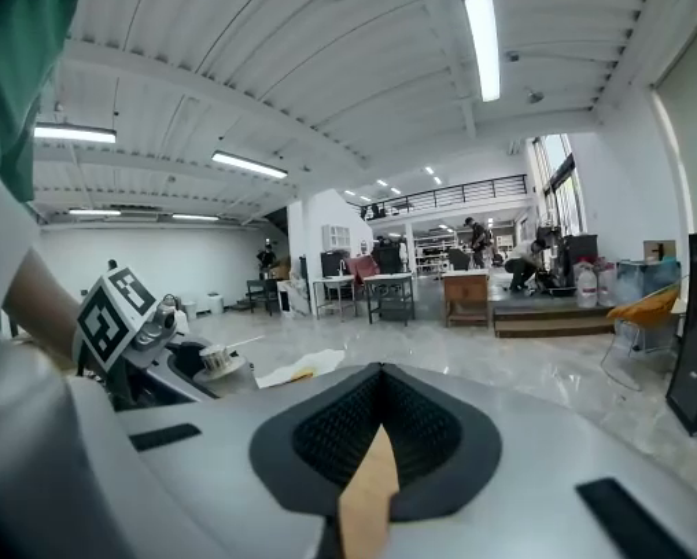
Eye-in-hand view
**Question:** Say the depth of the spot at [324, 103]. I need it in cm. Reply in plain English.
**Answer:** From the viewpoint of this photo, the spot at [324, 103] is 196.3 centimeters away.

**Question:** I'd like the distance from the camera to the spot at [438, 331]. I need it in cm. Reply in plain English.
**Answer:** From the lens, the spot at [438, 331] is about 263.3 centimeters away.

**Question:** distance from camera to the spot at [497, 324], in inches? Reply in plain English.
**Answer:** Along the camera's viewing axis, the spot at [497, 324] is 84.8 inches out.

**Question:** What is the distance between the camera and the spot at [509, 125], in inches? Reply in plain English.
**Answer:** From the viewpoint of this photo, the spot at [509, 125] is 76.3 inches away.

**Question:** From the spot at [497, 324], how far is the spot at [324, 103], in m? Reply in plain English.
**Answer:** distance from the spot at [497, 324] to the spot at [324, 103] is roughly 3.429 meters

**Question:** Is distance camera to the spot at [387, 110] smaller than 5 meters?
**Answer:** yep

